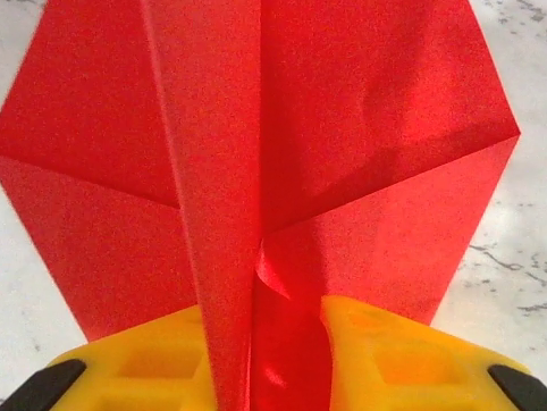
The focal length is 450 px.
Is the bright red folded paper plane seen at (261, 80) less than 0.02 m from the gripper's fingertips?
no
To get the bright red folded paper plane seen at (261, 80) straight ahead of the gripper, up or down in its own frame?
up
